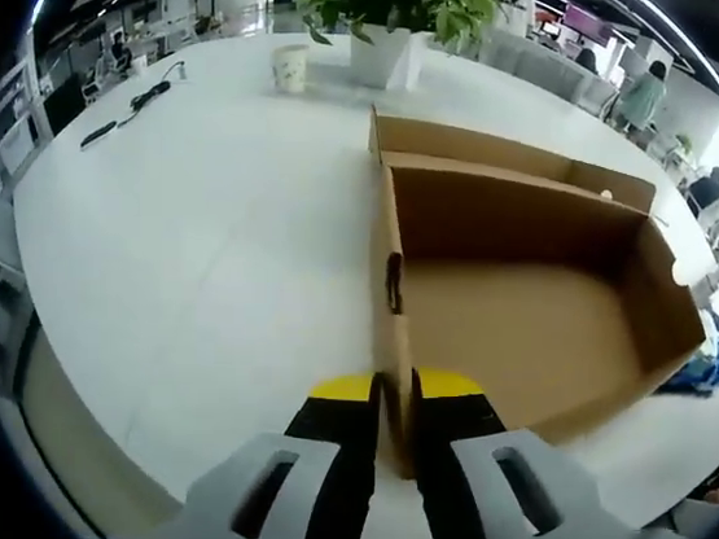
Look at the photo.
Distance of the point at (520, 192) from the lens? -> Its depth is about 0.159 m.
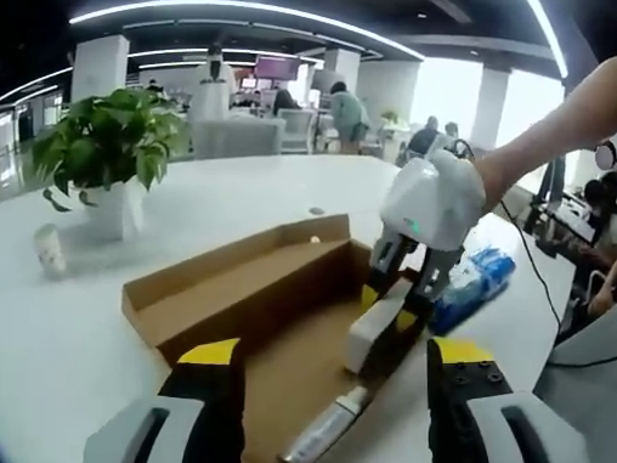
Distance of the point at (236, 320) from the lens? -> Its depth is about 0.246 m.
